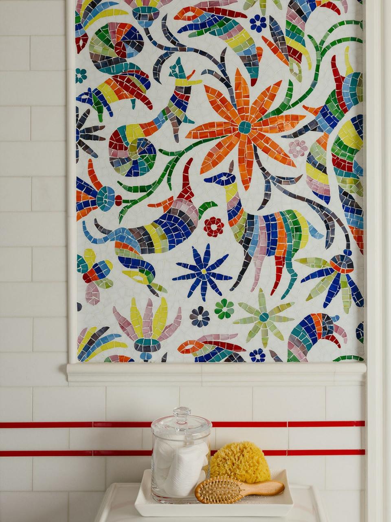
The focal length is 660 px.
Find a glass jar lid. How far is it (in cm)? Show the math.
Location: (181, 426)
Edges: (150, 426), (211, 425)
Apparent size = sqrt((211 - 150)^2 + (426 - 425)^2) = 61 px
Physical size: about 12.4 cm
Distance = focal length * physical size / apparent size = 660 * 12.4 / 61 = 134.2 cm
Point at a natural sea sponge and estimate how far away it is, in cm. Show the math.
Location: (241, 462)
Edges: (211, 458), (268, 467)
Apparent size = sqrt((268 - 211)^2 + (467 - 458)^2) = 58 px
Physical size: about 11.9 cm
Distance = focal length * physical size / apparent size = 660 * 11.9 / 58 = 135.4 cm
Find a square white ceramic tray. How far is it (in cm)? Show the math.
Location: (216, 510)
Edges: (134, 505), (292, 502)
Apparent size = sqrt((292 - 134)^2 + (505 - 502)^2) = 158 px
Physical size: about 30.9 cm
Distance = focal length * physical size / apparent size = 660 * 30.9 / 158 = 129.1 cm
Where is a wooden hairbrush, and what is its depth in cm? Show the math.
Location: (234, 490)
Edges: (194, 492), (284, 487)
Apparent size = sqrt((284 - 194)^2 + (492 - 487)^2) = 90 px
Physical size: about 17.8 cm
Distance = focal length * physical size / apparent size = 660 * 17.8 / 90 = 130.5 cm
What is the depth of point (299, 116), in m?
1.474
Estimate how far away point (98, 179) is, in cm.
147.1
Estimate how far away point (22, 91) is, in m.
1.468
